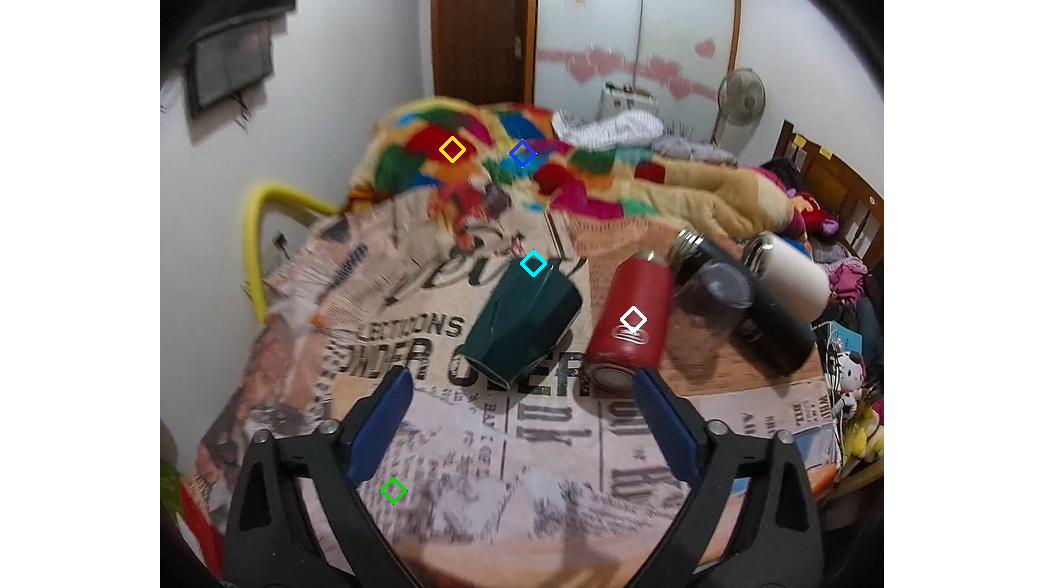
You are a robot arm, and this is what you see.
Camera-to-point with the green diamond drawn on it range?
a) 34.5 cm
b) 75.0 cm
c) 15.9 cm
c
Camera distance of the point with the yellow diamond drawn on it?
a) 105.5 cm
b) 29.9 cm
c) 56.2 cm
c
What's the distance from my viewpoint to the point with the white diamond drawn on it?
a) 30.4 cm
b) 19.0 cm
b
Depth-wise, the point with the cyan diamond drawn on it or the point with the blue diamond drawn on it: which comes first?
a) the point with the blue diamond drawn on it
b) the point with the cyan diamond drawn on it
b
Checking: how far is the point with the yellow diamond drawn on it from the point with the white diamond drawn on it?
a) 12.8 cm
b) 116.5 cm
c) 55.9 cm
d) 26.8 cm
c
